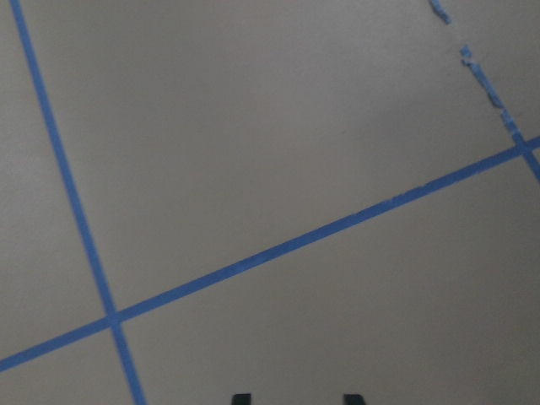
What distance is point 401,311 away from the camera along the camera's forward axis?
0.331 metres

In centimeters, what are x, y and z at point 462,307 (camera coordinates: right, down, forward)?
(16.1, 8.6, 32.8)

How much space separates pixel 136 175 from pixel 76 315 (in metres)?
0.136

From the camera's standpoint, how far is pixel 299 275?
0.342m

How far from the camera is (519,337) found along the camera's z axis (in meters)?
0.318

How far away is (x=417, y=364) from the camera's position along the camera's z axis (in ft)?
1.056

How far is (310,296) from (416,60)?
9.73 inches

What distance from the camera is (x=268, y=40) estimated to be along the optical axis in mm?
392

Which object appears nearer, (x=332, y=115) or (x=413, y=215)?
(x=413, y=215)

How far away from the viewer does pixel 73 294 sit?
0.349 metres

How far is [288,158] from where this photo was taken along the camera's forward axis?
1.195 feet

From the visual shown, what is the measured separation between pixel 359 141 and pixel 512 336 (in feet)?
0.678

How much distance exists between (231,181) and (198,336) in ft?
0.455

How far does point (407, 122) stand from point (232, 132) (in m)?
0.164

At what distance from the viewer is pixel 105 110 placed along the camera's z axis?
1.262ft

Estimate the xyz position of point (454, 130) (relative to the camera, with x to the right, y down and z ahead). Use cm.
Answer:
(16.9, -6.9, 36.1)

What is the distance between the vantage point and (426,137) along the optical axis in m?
0.361

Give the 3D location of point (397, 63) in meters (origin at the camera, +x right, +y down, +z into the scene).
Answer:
(0.123, -0.136, 0.379)

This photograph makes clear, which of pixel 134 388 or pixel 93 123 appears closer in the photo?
pixel 134 388

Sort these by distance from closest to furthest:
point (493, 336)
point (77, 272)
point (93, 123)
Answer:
point (493, 336), point (77, 272), point (93, 123)

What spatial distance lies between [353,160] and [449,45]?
152mm

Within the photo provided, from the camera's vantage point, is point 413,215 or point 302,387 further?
point 413,215

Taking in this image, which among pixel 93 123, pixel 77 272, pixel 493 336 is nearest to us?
pixel 493 336
